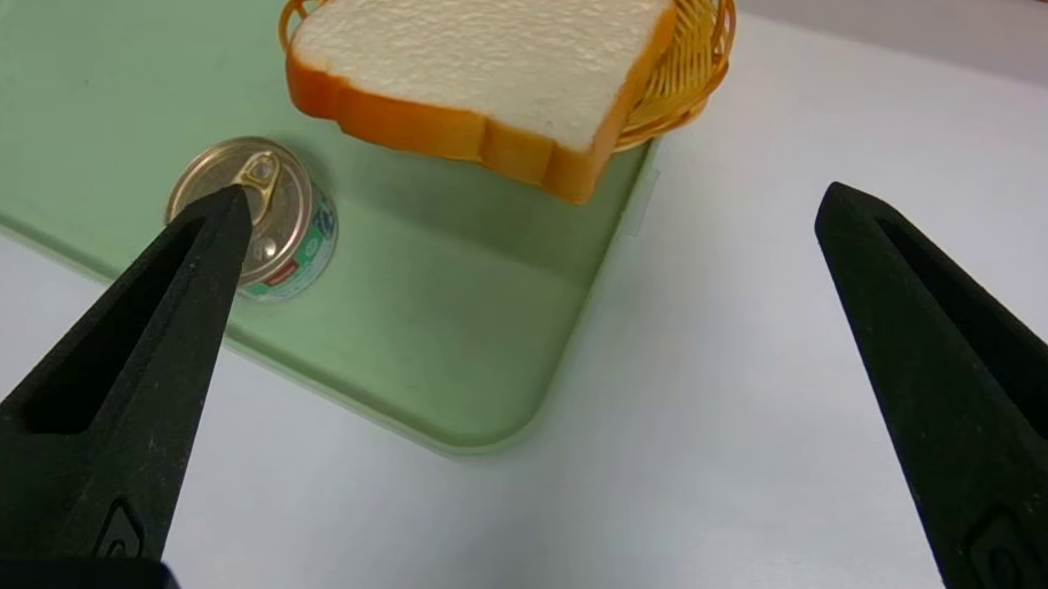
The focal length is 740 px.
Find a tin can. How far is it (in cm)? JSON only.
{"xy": [296, 225], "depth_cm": 29.9}
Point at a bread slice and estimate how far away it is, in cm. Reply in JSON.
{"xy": [464, 65], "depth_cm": 25.9}
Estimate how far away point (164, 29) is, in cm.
39.0
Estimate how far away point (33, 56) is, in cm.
40.2
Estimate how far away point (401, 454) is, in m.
0.297
